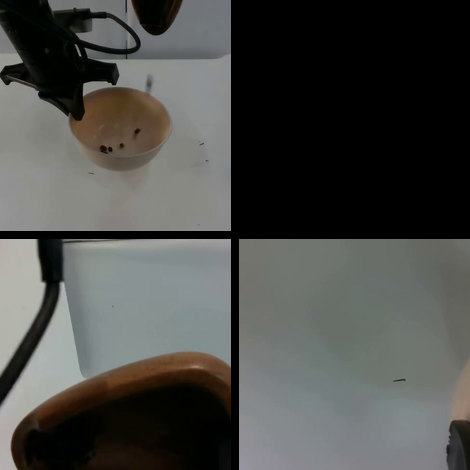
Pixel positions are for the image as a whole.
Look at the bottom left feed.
1. Please tell me the depth of the surface at 151,333 as seen from the camera. Give it in centimeters.
51.1 centimeters
2. Tell me how far into the scene the surface at 167,322 sits, measured from the camera. Give it in centimeters.
48.5 centimeters
3. Could you work out the distance between the surface at 1,266 and the surface at 135,453 in centimeters?
37.7 centimeters
4. Where along the depth axis is the surface at 89,400, counting from the camera in centimeters?
10.4 centimeters
5. Check whether the distance from the camera to the surface at 135,453 is below 20 centimeters. True or false?
True
6. What distance is the surface at 1,266 from the camera at in centimeters?
41.9 centimeters
7. From this vantage point, how far off is the surface at 69,246 in centimeters?
52.6 centimeters
8. Find the depth of the surface at 115,361. Give it in centimeters.
58.5 centimeters
